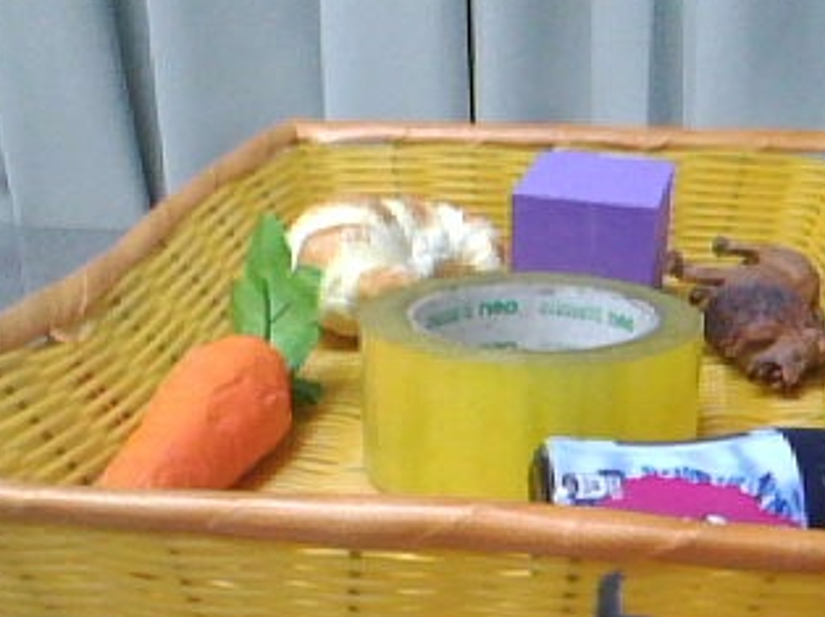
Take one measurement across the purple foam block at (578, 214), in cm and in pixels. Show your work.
Physical size ≈ 6.2 cm
Edge pixels: (514, 208), (668, 223)
Size in the image = sqrt((668 - 514)^2 + (223 - 208)^2) = 155 px
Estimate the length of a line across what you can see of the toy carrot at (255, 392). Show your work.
Physical size ≈ 3.8 cm
Edge pixels: (190, 352), (292, 416)
Size in the image = sqrt((292 - 190)^2 + (416 - 352)^2) = 120 px
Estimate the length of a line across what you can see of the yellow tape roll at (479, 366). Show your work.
Physical size ≈ 10.1 cm
Edge pixels: (363, 385), (697, 385)
Size in the image = 697 - 363 = 334 px
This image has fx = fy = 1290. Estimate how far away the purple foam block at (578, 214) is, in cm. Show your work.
Distance = focal length * physical size / size in the image = 1290 * 6.2 / 155 = 51.6 cm
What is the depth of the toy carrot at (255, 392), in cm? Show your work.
Distance = focal length * physical size / size in the image = 1290 * 3.8 / 120 = 40.9 cm
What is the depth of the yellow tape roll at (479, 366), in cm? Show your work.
Distance = focal length * physical size / size in the image = 1290 * 10.1 / 334 = 39.0 cm
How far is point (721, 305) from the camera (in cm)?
49.6
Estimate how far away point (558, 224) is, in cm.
51.4
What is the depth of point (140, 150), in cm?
78.8
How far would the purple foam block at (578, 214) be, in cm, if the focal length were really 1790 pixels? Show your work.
Distance = focal length * physical size / size in the image = 1790 * 6.2 / 155 = 71.6 cm
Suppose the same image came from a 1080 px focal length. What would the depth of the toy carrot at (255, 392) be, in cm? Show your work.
Distance = focal length * physical size / size in the image = 1080 * 3.8 / 120 = 34.2 cm
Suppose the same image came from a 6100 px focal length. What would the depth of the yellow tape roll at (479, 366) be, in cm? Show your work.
Distance = focal length * physical size / size in the image = 6100 * 10.1 / 334 = 184.5 cm
